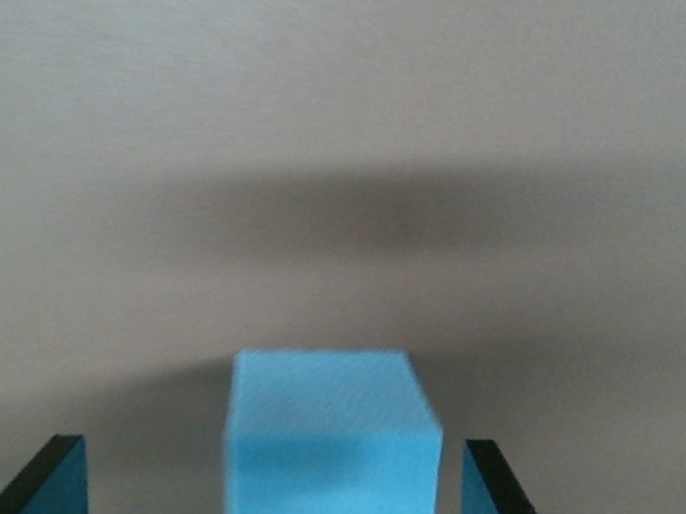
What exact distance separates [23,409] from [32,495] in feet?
0.376

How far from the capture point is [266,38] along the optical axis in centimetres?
19.8

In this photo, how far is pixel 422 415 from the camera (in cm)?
18.0

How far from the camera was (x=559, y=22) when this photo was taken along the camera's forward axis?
206 mm

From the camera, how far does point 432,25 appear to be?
0.663ft

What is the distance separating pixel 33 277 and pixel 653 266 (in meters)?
0.217

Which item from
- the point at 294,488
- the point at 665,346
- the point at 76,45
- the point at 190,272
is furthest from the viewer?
the point at 665,346

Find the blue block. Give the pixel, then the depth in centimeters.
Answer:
[327, 468], 16.6 centimeters

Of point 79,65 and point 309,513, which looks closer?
point 309,513

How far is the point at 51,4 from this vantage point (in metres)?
0.189

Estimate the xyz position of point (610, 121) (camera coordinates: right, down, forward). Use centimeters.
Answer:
(9.1, -4.6, 21.7)

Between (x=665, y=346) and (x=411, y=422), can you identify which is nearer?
(x=411, y=422)

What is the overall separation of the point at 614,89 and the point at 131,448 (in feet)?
0.691

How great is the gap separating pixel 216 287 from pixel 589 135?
5.40 inches

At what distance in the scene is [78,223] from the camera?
0.209 meters

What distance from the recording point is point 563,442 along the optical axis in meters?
0.250

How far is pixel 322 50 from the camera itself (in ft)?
0.659

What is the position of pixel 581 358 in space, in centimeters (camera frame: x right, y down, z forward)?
(8.7, 3.7, 24.1)
